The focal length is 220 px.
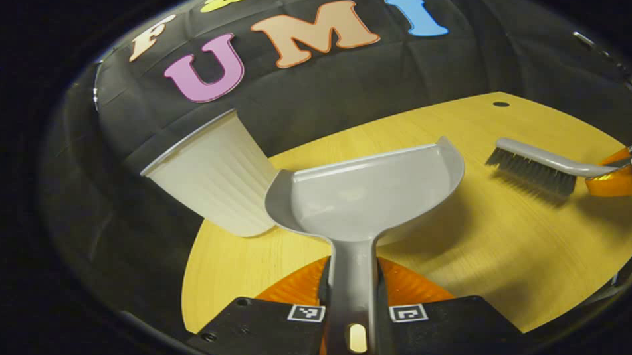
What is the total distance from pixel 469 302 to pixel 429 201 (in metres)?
0.138

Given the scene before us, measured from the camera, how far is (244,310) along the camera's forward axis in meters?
0.067

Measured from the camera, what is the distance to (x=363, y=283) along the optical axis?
0.347 feet

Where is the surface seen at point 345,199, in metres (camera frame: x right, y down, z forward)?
(0.032, 0.028, 0.233)

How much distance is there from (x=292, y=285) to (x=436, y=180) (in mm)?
177

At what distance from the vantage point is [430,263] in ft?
0.672

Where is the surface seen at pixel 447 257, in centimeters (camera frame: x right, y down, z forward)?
(15.2, 10.9, 20.0)

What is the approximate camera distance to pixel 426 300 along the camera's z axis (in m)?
0.071

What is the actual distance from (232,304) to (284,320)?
0.97 inches

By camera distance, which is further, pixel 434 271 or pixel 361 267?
pixel 434 271

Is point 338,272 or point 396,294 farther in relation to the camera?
point 338,272

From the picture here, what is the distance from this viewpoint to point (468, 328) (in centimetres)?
4.0

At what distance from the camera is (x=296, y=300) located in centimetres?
8.2

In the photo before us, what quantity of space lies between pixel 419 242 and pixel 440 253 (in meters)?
0.033

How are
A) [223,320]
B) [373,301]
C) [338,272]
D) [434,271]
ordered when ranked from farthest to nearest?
[434,271] → [338,272] → [373,301] → [223,320]

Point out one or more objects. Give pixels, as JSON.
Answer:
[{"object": "dustpan", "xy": [368, 194]}, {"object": "desk", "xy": [529, 251]}, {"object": "bin", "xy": [210, 182]}]

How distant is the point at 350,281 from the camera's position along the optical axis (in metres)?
0.110

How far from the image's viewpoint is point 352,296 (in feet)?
0.325
